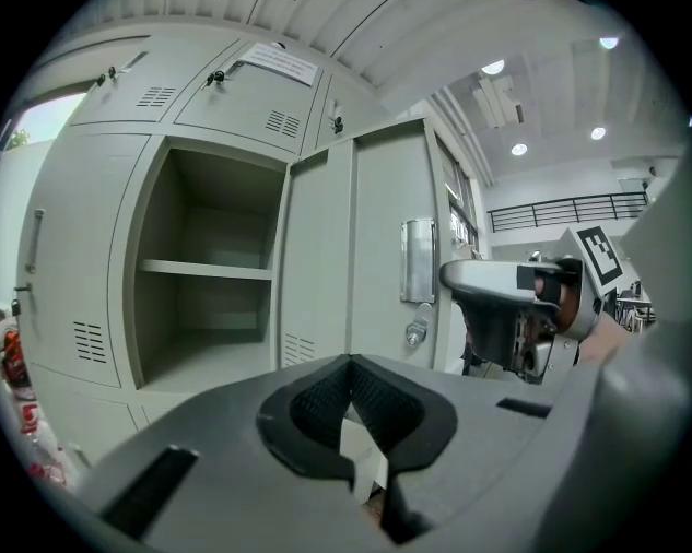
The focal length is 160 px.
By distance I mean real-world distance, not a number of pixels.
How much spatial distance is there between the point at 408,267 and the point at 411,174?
114mm

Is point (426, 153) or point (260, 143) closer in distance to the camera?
point (426, 153)

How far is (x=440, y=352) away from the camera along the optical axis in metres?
0.144

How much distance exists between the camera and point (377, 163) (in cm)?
19.9

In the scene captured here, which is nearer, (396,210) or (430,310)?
(430,310)

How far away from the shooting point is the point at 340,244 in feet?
0.672

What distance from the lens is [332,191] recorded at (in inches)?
8.60

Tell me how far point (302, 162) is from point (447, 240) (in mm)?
274

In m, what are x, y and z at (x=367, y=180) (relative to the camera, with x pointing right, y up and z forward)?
(0.030, 0.130, 0.205)

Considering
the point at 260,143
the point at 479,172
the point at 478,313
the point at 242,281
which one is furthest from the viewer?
the point at 479,172

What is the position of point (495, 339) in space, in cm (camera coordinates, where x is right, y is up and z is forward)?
(14.7, -6.2, 12.4)

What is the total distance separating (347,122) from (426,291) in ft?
1.636

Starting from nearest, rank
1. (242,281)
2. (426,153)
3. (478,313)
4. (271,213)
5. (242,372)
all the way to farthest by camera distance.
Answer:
(478,313), (426,153), (242,372), (271,213), (242,281)

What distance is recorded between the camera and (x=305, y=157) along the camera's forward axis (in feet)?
0.829

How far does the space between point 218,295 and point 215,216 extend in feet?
0.966

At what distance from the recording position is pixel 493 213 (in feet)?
14.963

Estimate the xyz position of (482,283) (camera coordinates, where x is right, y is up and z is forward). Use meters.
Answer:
(0.110, -0.006, 0.111)

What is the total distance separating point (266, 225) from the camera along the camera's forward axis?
22.49 inches

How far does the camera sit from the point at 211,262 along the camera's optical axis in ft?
1.654

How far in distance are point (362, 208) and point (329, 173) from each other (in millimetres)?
83

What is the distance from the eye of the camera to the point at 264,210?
1.768ft

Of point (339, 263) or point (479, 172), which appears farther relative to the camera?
point (479, 172)

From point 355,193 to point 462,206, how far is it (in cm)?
457.4
